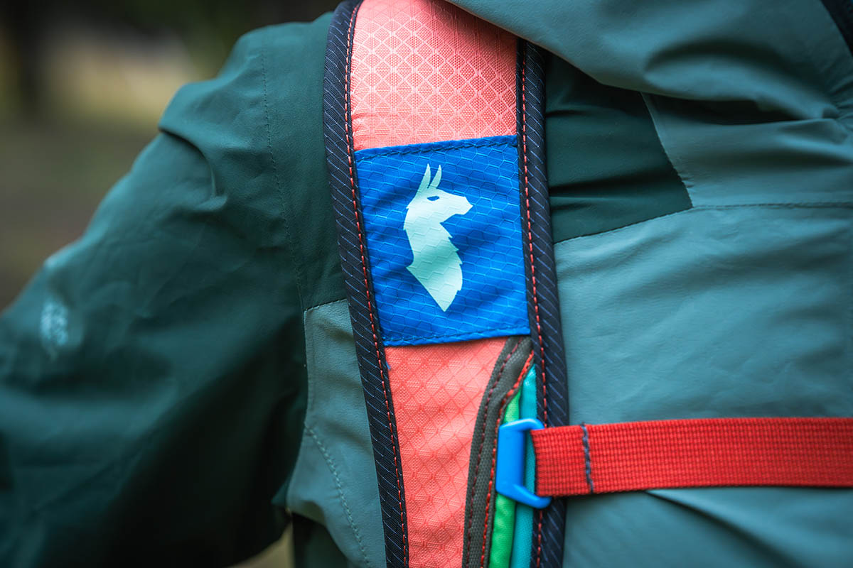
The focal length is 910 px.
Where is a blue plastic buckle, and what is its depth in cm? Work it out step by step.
Pixel: (516, 462)
Edge pixels: (512, 422), (519, 503)
Apparent size = sqrt((519 - 512)**2 + (503 - 422)**2) = 81 px
Physical size ~ 2.7 cm
Depth = focal length * physical size / apparent size = 910 * 2.7 / 81 = 30.3 cm
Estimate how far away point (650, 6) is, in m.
0.292
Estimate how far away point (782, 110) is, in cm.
29.9
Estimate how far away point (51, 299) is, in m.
0.361
